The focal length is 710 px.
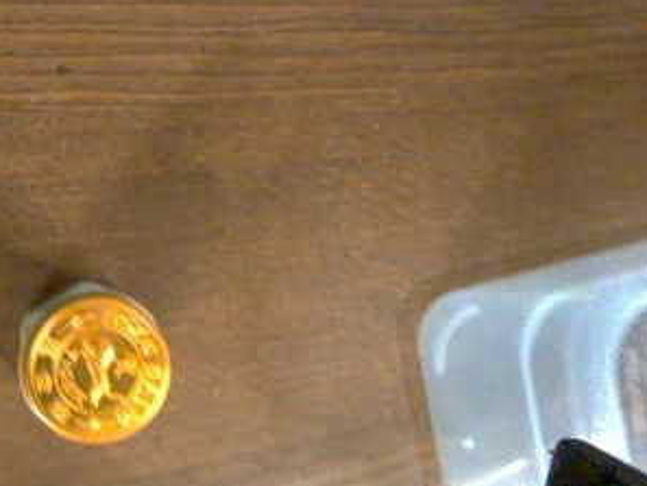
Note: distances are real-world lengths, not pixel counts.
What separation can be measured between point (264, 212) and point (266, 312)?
36 mm

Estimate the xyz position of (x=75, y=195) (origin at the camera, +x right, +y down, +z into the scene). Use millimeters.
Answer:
(-84, -16, 230)

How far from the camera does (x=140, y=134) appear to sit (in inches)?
9.44

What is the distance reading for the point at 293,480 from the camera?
257mm

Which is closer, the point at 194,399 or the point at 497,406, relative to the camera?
the point at 194,399

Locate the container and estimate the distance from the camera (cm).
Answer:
(532, 351), 29.8 cm

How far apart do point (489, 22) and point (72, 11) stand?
0.539 feet

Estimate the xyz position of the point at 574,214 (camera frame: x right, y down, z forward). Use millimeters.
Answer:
(100, -12, 308)

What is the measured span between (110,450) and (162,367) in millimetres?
61

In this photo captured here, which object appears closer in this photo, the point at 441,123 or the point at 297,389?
the point at 297,389

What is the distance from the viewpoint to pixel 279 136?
0.852ft

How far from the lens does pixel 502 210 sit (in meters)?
0.295

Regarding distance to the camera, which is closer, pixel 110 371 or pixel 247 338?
pixel 110 371

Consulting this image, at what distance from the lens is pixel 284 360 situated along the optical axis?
10.13 inches

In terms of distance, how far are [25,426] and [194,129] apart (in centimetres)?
11.6

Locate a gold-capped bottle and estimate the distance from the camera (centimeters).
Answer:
[92, 369], 18.0 centimeters

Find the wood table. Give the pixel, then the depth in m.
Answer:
(164, 38), 0.244 m

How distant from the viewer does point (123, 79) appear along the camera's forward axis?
238 millimetres

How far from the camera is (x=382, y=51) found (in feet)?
0.910

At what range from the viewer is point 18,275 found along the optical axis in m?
0.222
